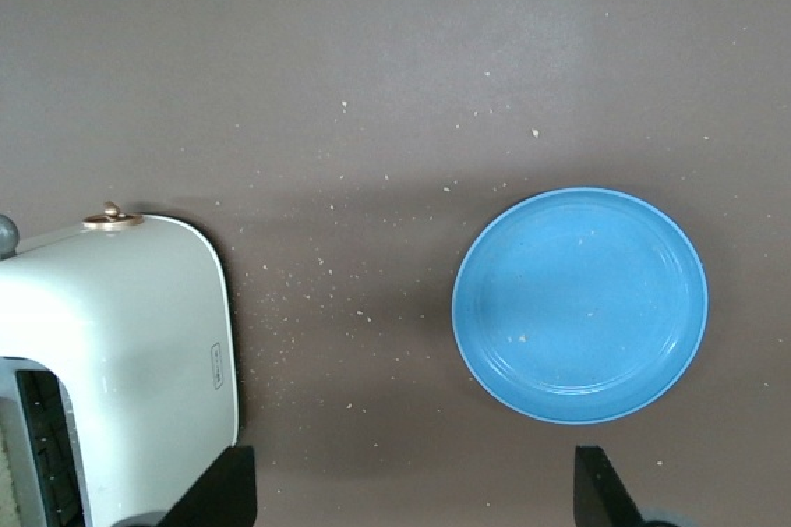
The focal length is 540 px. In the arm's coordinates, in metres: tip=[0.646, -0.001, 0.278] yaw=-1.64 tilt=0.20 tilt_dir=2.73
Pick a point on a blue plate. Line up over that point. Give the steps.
Blue plate: pixel (579, 304)
Where the gripper would land: (461, 233)
Offset right in the picture ≈ 0.096 m
Offset up in the picture ≈ -0.058 m
Picture right, in the arm's axes = (cos(yaw), sin(yaw)) = (cos(-1.64), sin(-1.64)) = (-0.069, -0.998)
Picture up, in the arm's axes = (-sin(yaw), cos(yaw)) = (0.998, -0.069)
Move = offset right × picture right + offset up × picture up = 0.096 × (-0.069, -0.998) + (-0.058) × (0.998, -0.069) = (-0.065, -0.092) m
Goal = tip + move = (0.646, -0.001) + (-0.065, -0.092) = (0.581, -0.093) m
Length of the move = √((-0.065)² + (-0.092)²) = 0.113 m
Already lined up (within 0.02 m)? 0.113 ≥ 0.02, so no
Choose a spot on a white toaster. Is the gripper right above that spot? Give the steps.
White toaster: pixel (119, 345)
Where the gripper would land: (461, 233)
Offset right in the picture ≈ -0.197 m
Offset up in the picture ≈ -0.031 m
Picture right, in the arm's axes = (cos(yaw), sin(yaw)) = (cos(-1.64), sin(-1.64)) = (-0.069, -0.998)
Picture up, in the arm's axes = (-sin(yaw), cos(yaw)) = (0.998, -0.069)
Move = offset right × picture right + offset up × picture up = -0.197 × (-0.069, -0.998) + (-0.031) × (0.998, -0.069) = (-0.017, 0.199) m
Goal = tip + move = (0.646, -0.001) + (-0.017, 0.199) = (0.629, 0.198) m
Length of the move = √((-0.017)² + 0.199²) = 0.200 m
Lined up (within 0.02 m)? 0.200 ≥ 0.02, so no
